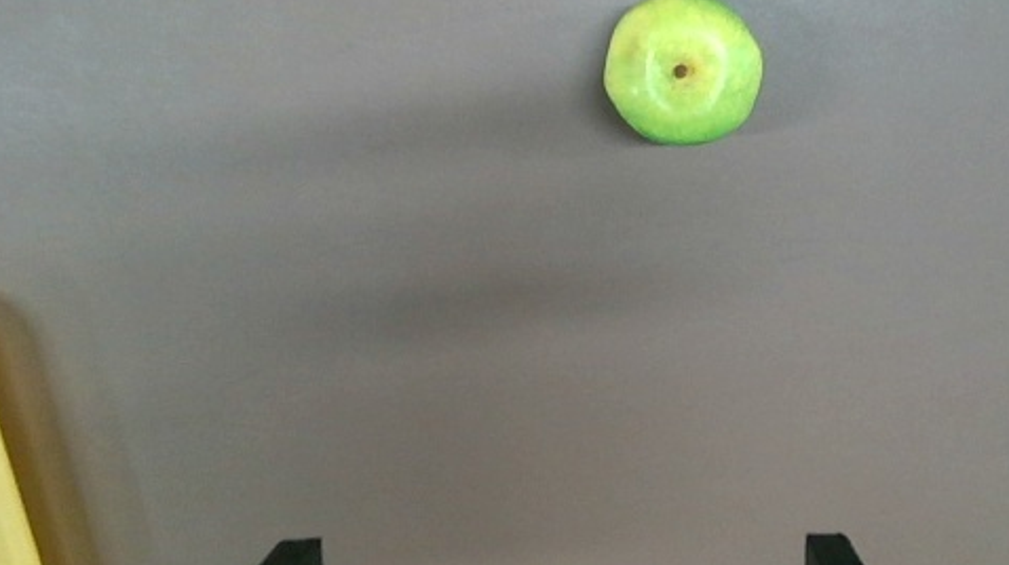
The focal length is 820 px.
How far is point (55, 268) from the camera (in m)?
0.500
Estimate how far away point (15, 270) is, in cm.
50.0
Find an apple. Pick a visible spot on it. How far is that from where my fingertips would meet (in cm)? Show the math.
Where the fingertips would meet: at (565, 551), depth ≈ 16.4 cm
Apple: at (682, 62), depth ≈ 39.9 cm
Ahead = object depth - fingertip depth = 39.9 - 16.4 = 23.5 cm
Right of the fingertips ≈ 4.2 cm
Down from the fingertips ≈ -15.4 cm
Total distance = sqrt(ahead^2 + right^2 + down^2) = sqrt(23.5^2 + 4.2^2 + (-15.4)^2) = 28.4 cm
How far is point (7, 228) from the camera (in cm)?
49.3
